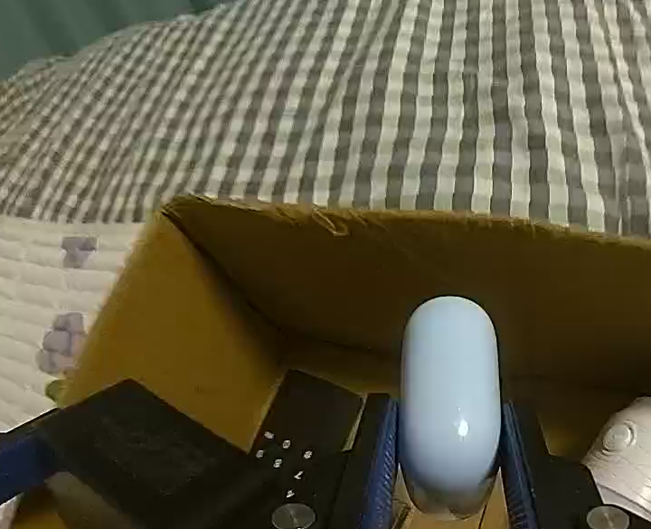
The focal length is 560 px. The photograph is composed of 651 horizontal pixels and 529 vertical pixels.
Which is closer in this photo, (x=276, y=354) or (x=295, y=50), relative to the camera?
(x=276, y=354)

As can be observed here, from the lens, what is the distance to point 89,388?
18.2 centimetres

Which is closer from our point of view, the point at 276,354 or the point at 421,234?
the point at 421,234

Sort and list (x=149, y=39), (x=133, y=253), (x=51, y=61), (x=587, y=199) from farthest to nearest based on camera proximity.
(x=51, y=61), (x=149, y=39), (x=587, y=199), (x=133, y=253)

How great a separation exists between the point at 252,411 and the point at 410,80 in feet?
0.708

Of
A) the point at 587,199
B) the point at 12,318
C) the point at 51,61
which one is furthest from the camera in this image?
the point at 51,61

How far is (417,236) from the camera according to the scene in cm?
16.2

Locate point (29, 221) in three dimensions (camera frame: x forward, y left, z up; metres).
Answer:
(0.418, 0.250, 0.035)

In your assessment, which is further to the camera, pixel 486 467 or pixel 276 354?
pixel 276 354

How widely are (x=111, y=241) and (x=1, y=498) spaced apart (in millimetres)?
248

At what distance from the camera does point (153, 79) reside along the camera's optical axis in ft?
1.574

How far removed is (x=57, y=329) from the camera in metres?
0.350

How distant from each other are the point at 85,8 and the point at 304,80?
1.161 m

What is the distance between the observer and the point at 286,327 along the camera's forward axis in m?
0.261

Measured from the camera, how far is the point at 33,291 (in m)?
0.380

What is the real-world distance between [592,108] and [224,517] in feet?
0.898

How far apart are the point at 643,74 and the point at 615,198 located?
0.105 meters

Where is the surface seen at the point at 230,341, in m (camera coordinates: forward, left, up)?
(0.245, 0.043, -0.034)

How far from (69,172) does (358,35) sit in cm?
26.6

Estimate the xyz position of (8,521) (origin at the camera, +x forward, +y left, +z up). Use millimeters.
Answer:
(152, 112, -83)

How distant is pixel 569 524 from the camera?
0.074 m

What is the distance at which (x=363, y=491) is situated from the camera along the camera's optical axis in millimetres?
87

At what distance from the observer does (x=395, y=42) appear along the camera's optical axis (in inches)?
14.15
